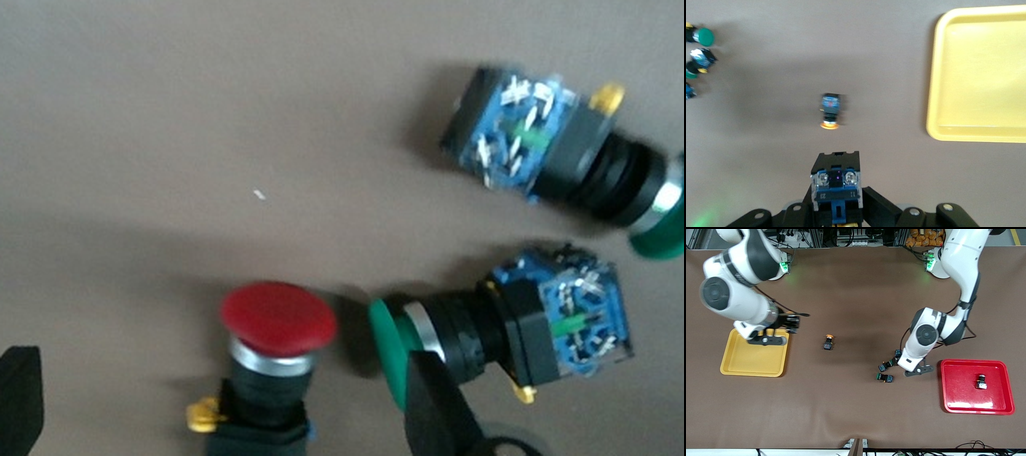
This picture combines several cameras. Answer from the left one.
So is the red-capped button at (270, 322) left of the fingers, or right of them?
=> right
How far does the hand need to go straight ahead to be even with the red-capped button at (270, 322)? Roughly is fine.
=> 4 centimeters
